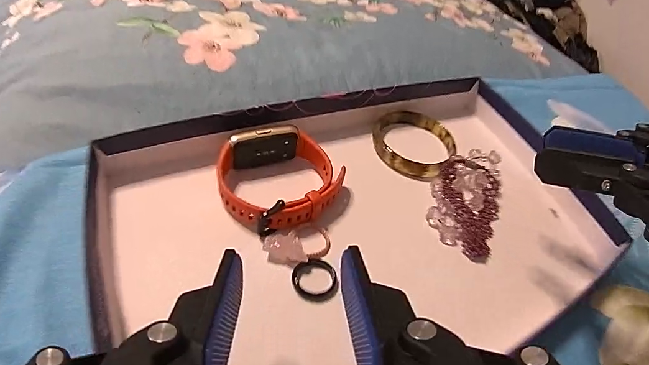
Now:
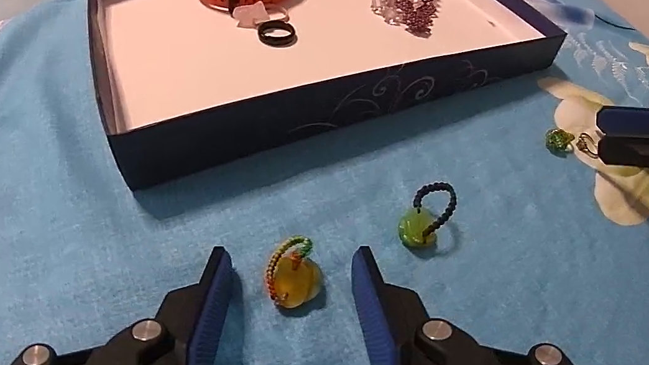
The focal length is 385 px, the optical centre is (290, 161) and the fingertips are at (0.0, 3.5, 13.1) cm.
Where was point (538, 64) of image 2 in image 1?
[596, 281]
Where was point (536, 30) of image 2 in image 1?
[601, 233]
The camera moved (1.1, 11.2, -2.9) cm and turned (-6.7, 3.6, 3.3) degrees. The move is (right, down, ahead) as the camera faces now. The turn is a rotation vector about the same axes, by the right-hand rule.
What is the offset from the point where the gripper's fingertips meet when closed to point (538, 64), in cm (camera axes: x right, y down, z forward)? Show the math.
Same point in image 1: (596, 281)
Lens distortion: too large to triangulate
Depth ≈ 22.4 cm
Right of the camera ≈ 17.5 cm
Down from the camera ≈ -6.9 cm
From the fingertips = (right, down, depth) − fingertips = (17.5, -6.9, 22.4) − (0.0, 3.5, 13.1) = (17.5, -10.4, 9.3) cm
Between the fingers? no
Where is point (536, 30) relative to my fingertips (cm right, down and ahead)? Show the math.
Same point in image 1: (601, 233)
Lens distortion: too large to triangulate
Depth ≈ 24.1 cm
Right of the camera ≈ 19.1 cm
Down from the camera ≈ -10.2 cm
From the fingertips = (right, down, depth) − fingertips = (19.1, -10.2, 24.1) − (0.0, 3.5, 13.1) = (19.1, -13.7, 11.0) cm
Between the fingers? no
